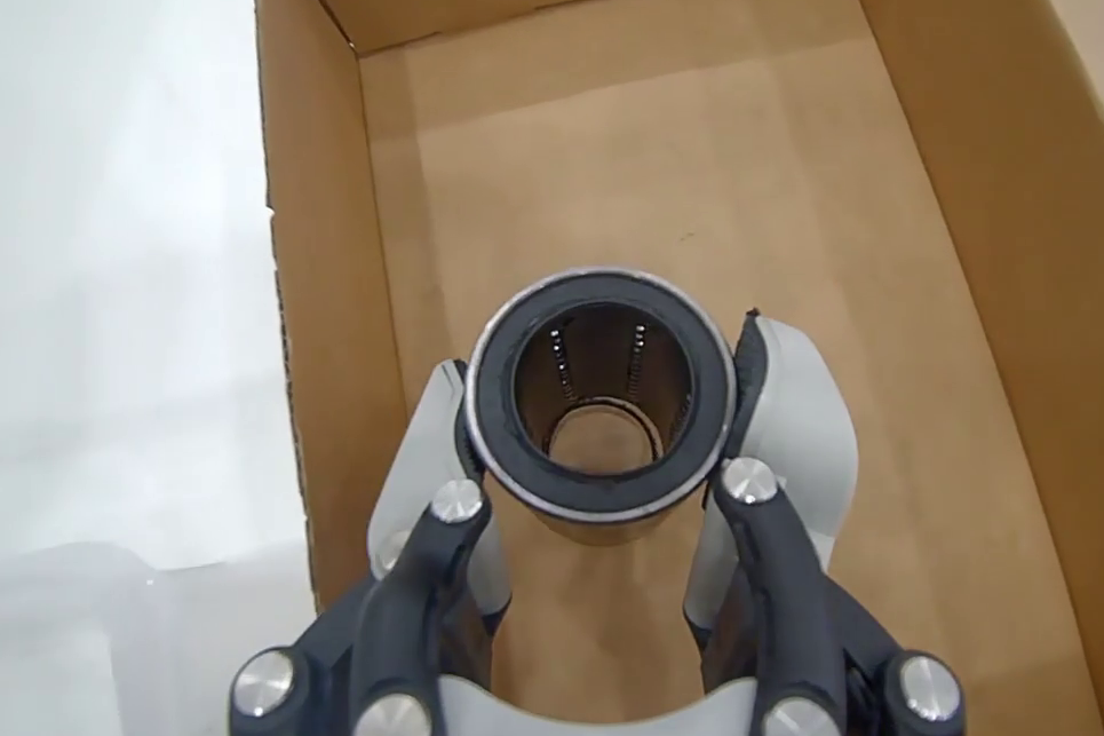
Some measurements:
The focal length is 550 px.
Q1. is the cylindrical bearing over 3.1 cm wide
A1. Yep.

